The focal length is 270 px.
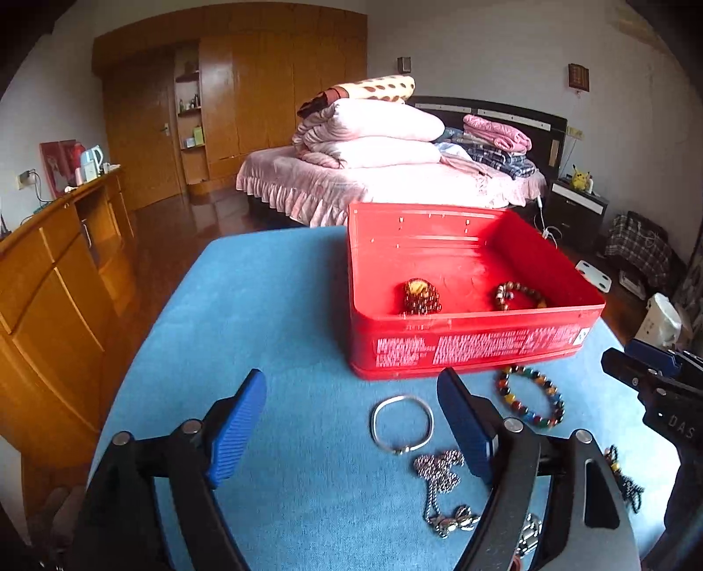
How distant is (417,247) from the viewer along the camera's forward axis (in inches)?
14.65

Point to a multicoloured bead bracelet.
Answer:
(532, 398)

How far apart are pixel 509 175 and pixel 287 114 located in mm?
2668

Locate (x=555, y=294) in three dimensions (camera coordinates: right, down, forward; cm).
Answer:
(24.2, -0.5, 25.4)

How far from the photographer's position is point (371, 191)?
0.872 metres

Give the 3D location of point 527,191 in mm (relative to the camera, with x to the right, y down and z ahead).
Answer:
(1248, -762, 1506)

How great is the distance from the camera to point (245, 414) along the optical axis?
0.084 meters

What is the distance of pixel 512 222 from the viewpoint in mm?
332

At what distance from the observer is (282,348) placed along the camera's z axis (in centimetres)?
23.2

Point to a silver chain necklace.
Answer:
(439, 469)

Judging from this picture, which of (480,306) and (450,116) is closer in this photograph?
(480,306)

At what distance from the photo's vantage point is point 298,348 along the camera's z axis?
23.3cm

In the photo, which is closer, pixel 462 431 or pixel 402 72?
pixel 462 431

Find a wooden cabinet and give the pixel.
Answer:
(57, 281)

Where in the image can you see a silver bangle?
(402, 424)

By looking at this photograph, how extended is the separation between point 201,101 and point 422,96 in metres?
2.495

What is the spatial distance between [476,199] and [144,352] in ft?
4.611

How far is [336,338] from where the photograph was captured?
241 mm

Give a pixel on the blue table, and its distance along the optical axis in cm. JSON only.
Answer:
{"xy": [264, 308], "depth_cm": 27.5}

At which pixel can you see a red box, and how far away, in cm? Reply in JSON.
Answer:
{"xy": [475, 334], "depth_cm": 17.7}

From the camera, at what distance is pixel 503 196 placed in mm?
1336

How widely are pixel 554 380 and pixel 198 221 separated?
2.453 m

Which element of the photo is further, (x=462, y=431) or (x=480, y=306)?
(x=480, y=306)
